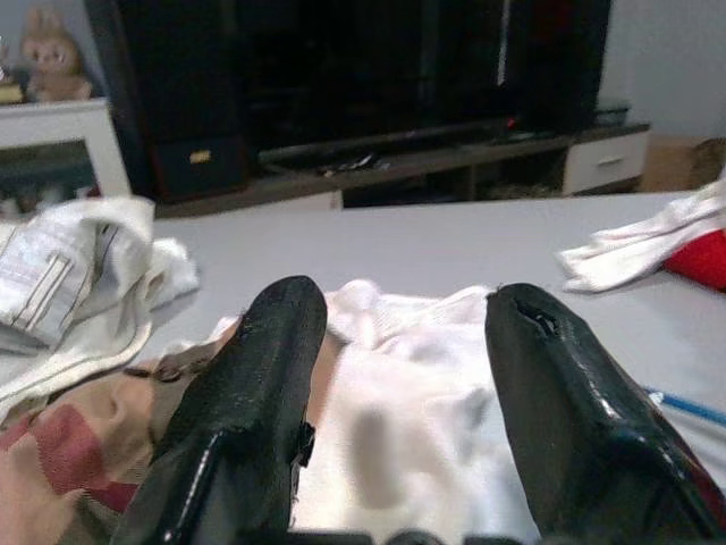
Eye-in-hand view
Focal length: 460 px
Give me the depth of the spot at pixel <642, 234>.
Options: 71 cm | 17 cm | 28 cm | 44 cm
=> 44 cm
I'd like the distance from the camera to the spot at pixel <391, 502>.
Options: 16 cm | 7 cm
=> 16 cm
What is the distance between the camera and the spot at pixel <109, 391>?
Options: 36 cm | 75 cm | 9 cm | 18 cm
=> 18 cm
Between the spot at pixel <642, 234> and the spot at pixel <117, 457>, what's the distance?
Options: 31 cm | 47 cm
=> 47 cm
